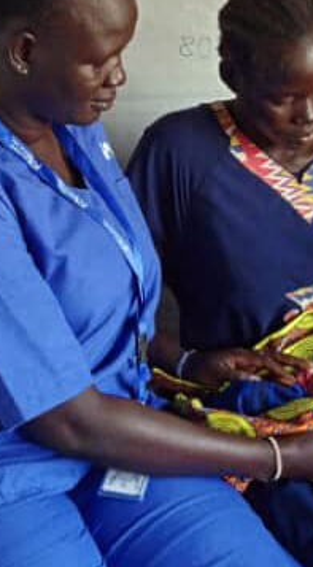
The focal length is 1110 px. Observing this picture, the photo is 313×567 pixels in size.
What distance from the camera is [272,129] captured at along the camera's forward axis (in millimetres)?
1897

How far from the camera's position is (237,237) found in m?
1.95

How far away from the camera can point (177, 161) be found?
1957mm

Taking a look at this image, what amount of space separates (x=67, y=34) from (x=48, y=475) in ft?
1.98

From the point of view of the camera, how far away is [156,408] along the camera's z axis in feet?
5.56

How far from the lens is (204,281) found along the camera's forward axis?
6.56 feet

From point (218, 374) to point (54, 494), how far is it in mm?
448

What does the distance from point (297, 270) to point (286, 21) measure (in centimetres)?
43

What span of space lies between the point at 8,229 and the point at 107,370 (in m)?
0.29

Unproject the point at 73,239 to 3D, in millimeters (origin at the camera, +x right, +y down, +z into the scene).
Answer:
(-117, -63, 1587)

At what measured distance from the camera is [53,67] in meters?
1.52

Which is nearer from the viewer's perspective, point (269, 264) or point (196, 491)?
point (196, 491)

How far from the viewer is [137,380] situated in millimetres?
1725

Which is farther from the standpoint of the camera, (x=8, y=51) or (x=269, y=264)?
(x=269, y=264)

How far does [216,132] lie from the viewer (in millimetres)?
1973

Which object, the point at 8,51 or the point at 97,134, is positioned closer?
the point at 8,51

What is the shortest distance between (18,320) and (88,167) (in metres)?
0.38

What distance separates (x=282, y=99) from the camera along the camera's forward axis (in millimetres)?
1829

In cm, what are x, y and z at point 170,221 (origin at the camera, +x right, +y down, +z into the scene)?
(3, -11, 200)

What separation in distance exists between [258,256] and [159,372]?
0.88 feet

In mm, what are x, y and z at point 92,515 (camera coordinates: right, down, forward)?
(-93, 341, 1615)
